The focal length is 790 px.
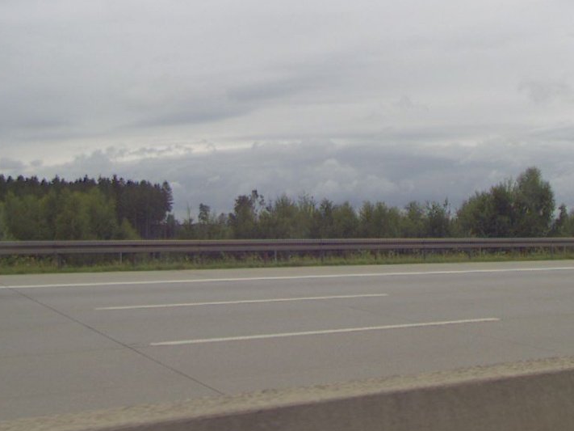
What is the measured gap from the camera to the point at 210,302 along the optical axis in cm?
1354

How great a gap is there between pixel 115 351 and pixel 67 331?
160cm

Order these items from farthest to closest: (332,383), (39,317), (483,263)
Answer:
(483,263) > (39,317) > (332,383)

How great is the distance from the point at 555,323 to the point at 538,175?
231 feet

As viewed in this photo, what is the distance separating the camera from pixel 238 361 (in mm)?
8813

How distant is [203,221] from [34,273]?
6262 centimetres

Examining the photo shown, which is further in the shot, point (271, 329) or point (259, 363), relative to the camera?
point (271, 329)

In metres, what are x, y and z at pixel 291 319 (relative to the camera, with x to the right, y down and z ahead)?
(0.07, 1.48, 11.84)

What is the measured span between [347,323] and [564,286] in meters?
7.55

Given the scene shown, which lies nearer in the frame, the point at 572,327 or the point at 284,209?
the point at 572,327

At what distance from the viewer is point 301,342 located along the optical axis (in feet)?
32.8

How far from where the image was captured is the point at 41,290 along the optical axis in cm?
1459

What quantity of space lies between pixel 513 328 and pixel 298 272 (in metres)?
8.24

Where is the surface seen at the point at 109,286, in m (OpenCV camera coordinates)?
(-3.48, 1.33, 15.57)

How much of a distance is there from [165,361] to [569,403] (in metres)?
6.21

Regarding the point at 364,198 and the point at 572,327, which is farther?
the point at 364,198

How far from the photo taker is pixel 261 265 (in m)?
20.8

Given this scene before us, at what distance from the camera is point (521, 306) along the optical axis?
13.9 metres

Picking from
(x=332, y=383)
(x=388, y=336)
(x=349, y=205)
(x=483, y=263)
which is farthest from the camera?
(x=349, y=205)

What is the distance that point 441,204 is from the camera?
247 feet

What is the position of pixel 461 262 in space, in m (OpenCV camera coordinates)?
(5.11, 1.31, 23.29)

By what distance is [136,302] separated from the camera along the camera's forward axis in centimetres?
1324

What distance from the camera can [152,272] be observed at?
18.4 m
